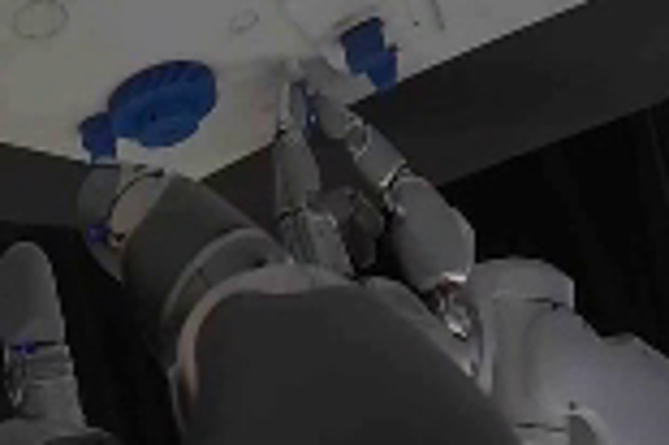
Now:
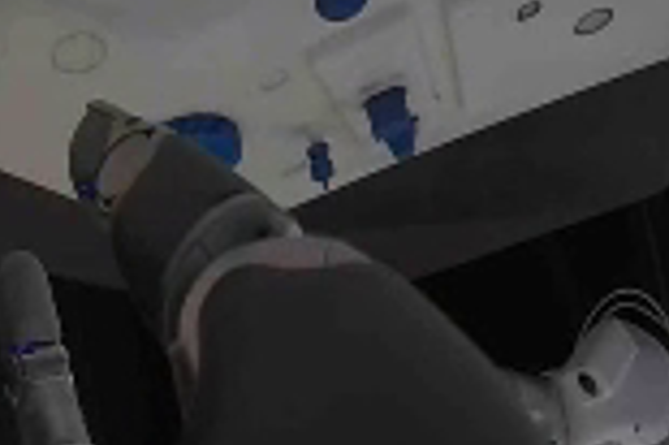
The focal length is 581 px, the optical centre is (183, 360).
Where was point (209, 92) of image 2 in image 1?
[178, 42]
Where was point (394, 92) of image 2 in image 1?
[370, 25]
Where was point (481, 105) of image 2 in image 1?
[463, 29]
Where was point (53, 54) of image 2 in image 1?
[14, 24]
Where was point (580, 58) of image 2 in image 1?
out of view
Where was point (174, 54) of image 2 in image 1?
[138, 9]
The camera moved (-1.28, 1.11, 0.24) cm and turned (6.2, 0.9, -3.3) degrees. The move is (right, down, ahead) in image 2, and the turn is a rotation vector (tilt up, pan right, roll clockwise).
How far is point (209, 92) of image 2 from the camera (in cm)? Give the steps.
Same point in image 1: (178, 42)
Lens distortion: too large to triangulate
Estimated depth ≈ 27.1 cm
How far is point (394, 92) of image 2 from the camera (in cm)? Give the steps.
Same point in image 1: (370, 25)
Lens distortion: too large to triangulate
Estimated depth ≈ 28.3 cm
